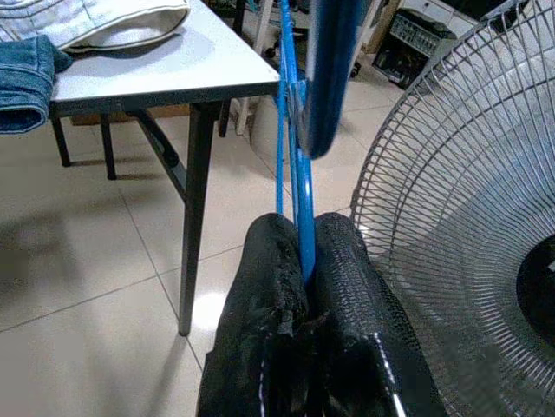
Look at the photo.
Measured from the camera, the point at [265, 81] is 38.6 centimetres away.
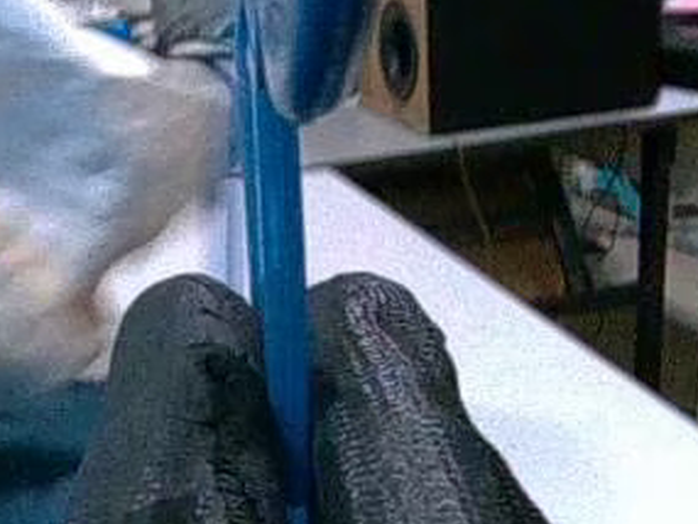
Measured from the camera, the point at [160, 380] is 7.3 centimetres away.
